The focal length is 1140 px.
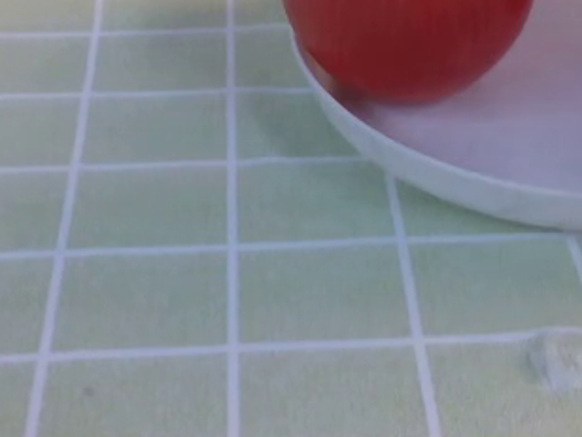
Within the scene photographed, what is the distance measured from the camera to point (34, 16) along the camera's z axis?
424mm

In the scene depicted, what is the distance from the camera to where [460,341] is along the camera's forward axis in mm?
292

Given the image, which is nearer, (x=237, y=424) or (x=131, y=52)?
(x=237, y=424)

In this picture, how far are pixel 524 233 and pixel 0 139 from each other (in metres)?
0.17

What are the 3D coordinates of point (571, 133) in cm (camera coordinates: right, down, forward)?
(8.8, -2.7, 35.8)

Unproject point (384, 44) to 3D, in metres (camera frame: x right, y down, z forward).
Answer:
(0.027, -0.051, 0.334)

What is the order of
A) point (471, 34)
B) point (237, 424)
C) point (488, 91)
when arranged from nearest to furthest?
point (237, 424), point (471, 34), point (488, 91)

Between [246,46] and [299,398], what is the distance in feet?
0.54

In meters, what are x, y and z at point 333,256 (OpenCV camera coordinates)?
(0.012, 0.011, 0.319)

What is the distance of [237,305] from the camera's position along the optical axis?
12.00 inches

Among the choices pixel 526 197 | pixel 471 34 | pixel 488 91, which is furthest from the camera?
pixel 488 91

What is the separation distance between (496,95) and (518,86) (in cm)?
1.0

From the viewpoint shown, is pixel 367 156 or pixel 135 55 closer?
pixel 367 156

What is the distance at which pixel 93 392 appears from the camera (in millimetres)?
282

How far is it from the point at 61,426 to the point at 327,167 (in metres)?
0.12

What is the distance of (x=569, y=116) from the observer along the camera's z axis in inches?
14.36

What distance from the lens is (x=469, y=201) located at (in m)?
0.32

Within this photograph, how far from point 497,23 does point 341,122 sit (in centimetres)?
5.4

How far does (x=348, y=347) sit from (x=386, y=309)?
1.7 centimetres

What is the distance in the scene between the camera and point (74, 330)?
0.982ft

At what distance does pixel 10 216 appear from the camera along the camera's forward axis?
13.20 inches

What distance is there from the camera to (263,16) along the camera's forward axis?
42.1 centimetres

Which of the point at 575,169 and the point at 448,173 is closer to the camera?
the point at 448,173
